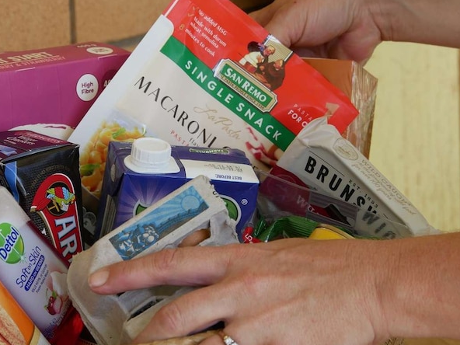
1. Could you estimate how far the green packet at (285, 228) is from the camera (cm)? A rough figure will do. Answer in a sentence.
From the viewpoint of this photo, the green packet at (285, 228) is 98 cm away.
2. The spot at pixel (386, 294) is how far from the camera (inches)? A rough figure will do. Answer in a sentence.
The range from the camera to the spot at pixel (386, 294) is 32 in.
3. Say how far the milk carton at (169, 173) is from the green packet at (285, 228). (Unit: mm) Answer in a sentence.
From the milk carton at (169, 173) to the green packet at (285, 228) it is 124 mm.
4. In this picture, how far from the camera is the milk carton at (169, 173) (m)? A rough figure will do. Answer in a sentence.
Looking through the camera, the milk carton at (169, 173) is about 0.91 m away.
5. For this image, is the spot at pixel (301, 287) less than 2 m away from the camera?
Yep.
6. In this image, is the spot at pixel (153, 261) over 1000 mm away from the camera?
Nope.
